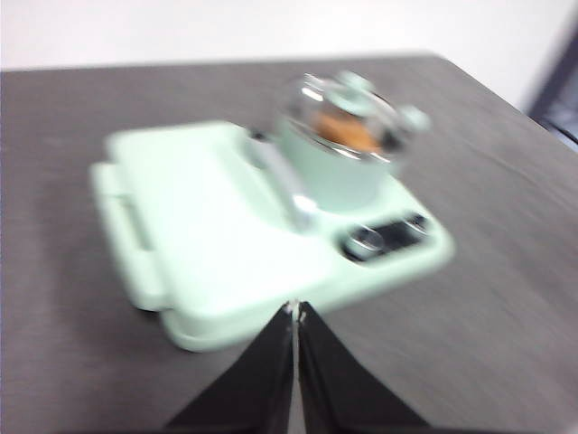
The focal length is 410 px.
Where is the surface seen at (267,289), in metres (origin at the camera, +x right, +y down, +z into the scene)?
(-0.025, 0.063, 0.358)

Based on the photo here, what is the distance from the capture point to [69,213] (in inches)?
18.73

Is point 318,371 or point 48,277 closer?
point 318,371

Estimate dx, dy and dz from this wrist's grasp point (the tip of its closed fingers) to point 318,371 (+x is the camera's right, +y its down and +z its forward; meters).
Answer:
(0.004, 0.002, -0.039)

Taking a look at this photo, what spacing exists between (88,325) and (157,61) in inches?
21.27

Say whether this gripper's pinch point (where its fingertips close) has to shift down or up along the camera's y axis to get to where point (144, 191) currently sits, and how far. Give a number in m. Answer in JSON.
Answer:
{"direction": "up", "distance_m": 0.055}

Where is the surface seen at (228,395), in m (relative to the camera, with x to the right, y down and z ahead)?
(-0.012, 0.033, 0.076)

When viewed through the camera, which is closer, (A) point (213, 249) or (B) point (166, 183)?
(A) point (213, 249)

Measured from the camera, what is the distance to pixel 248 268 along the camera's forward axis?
1.207 feet

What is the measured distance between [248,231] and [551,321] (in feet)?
1.339

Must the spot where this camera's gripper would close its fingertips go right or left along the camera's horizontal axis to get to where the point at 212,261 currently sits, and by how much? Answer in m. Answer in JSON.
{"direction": "left", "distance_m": 0.075}

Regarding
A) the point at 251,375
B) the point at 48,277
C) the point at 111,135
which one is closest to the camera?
the point at 251,375

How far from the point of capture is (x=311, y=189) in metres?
0.476

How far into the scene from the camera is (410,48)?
1073 millimetres

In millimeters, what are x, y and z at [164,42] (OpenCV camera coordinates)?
(-236, -315, 744)

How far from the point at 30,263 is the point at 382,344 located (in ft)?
1.239

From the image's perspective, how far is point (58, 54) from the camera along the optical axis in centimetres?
67.0

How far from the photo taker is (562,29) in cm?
137.3

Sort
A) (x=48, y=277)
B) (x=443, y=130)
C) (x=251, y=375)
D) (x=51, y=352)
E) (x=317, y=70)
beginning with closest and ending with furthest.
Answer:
(x=251, y=375) → (x=51, y=352) → (x=48, y=277) → (x=443, y=130) → (x=317, y=70)

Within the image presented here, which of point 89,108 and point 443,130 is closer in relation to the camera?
point 89,108

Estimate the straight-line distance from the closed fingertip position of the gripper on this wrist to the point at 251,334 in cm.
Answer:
29.2

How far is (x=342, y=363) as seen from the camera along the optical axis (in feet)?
0.281

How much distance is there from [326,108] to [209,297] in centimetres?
27.6

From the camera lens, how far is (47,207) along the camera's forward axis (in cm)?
47.5

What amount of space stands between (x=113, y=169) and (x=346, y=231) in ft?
0.852

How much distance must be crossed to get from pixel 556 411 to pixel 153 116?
648mm

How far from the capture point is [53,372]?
1.169ft
